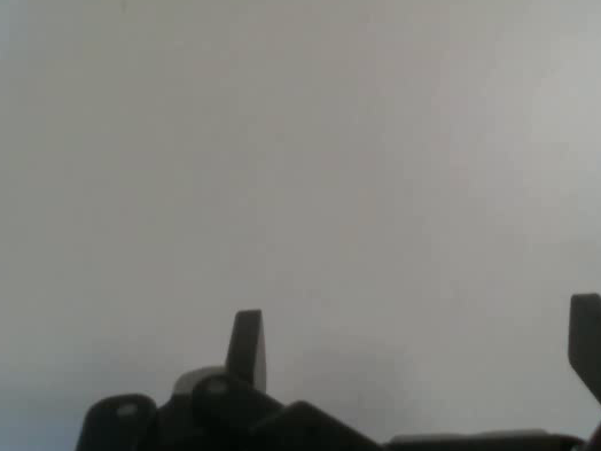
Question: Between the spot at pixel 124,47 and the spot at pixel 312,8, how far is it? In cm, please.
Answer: approximately 8.9 centimetres

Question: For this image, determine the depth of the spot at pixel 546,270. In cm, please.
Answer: approximately 31.9 centimetres

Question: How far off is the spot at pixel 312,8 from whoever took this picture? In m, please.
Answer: approximately 0.319 metres

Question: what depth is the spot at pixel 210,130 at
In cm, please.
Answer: approximately 32.0 centimetres

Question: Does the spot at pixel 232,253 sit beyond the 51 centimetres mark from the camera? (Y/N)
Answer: N

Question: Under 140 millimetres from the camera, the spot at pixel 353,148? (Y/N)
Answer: N

